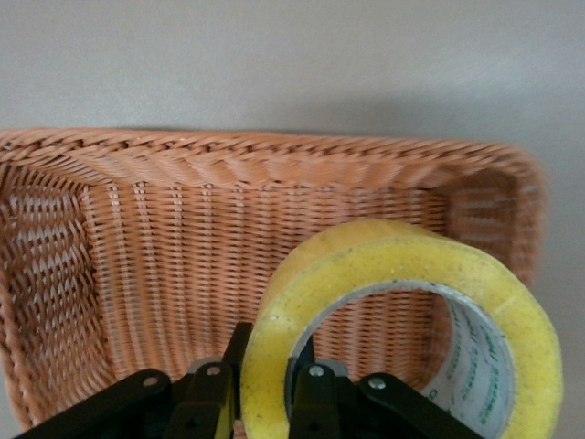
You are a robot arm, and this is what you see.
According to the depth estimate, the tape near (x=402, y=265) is 0.12 meters from the camera.
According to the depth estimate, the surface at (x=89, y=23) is 0.24 meters from the camera.
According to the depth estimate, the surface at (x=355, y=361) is 0.31 meters from the camera.
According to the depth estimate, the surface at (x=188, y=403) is 0.10 meters from the camera.
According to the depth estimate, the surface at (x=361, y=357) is 0.31 meters from the camera.
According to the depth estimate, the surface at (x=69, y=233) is 0.26 meters from the camera.
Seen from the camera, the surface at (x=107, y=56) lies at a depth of 0.24 meters.
